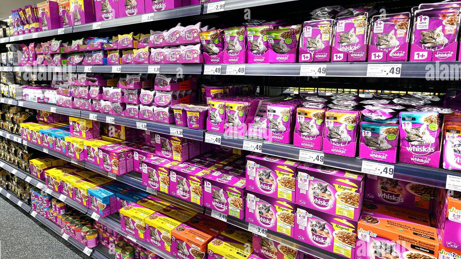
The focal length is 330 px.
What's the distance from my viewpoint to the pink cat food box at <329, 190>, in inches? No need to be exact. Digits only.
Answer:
32
